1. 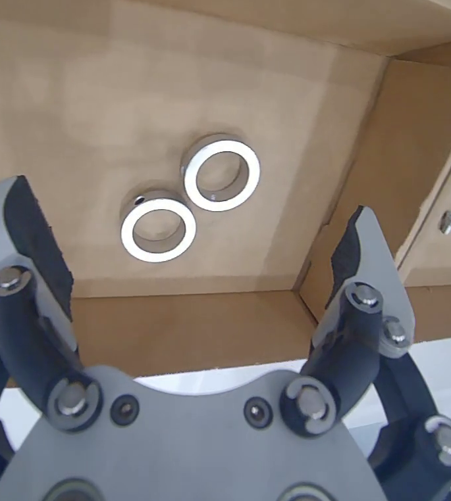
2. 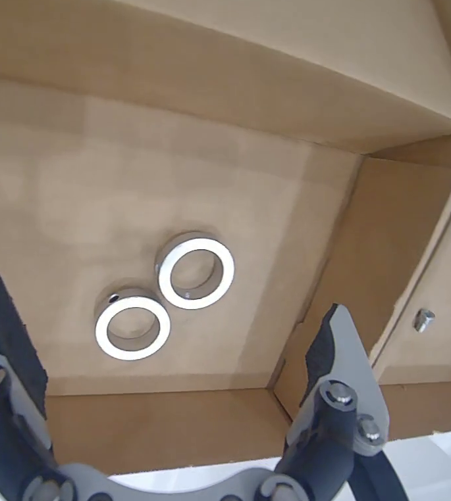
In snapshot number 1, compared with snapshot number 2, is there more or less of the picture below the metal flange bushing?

more

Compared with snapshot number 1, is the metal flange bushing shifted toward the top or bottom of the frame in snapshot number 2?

bottom

